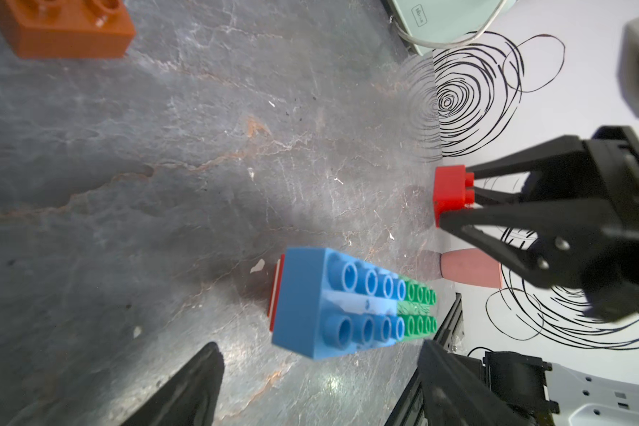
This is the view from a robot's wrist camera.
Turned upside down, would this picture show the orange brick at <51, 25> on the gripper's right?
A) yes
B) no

A

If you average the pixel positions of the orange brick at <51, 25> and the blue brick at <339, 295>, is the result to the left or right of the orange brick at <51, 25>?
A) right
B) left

A

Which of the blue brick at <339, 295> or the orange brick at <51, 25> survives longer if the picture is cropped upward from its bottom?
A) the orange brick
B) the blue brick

A

